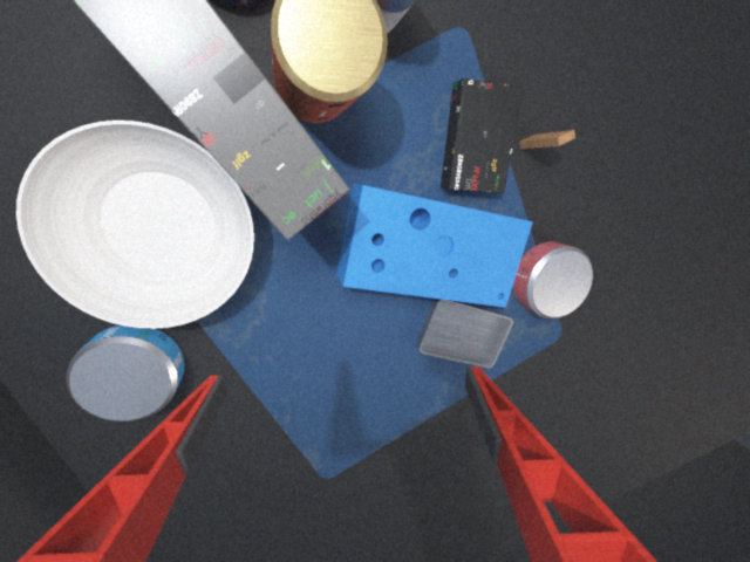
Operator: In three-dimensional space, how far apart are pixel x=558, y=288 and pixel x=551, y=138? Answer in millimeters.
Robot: 161 millimeters
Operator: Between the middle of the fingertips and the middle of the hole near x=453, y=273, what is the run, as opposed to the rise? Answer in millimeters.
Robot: 143 millimeters
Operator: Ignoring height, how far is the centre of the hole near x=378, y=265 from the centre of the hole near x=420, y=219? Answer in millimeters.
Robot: 57 millimeters
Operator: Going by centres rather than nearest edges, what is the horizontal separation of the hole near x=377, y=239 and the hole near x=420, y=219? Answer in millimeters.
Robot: 43 millimeters
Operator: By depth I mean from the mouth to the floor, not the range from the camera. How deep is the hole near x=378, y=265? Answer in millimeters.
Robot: 16 millimeters
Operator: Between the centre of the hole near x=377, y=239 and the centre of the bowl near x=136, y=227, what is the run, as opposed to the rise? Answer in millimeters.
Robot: 185 millimeters
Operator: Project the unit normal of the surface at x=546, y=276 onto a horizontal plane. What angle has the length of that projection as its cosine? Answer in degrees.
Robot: 90 degrees
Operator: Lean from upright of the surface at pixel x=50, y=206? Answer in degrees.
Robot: 39 degrees
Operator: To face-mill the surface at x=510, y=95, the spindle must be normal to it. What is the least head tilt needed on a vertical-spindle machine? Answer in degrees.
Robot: 0 degrees
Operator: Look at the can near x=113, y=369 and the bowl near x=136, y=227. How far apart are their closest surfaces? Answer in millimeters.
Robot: 24 millimeters
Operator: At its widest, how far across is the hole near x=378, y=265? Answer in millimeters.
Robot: 13 millimeters
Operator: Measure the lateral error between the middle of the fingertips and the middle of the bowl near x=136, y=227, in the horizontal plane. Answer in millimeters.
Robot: 123 millimeters
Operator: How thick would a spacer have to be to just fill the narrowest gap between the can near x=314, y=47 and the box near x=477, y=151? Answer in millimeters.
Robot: 98 millimeters
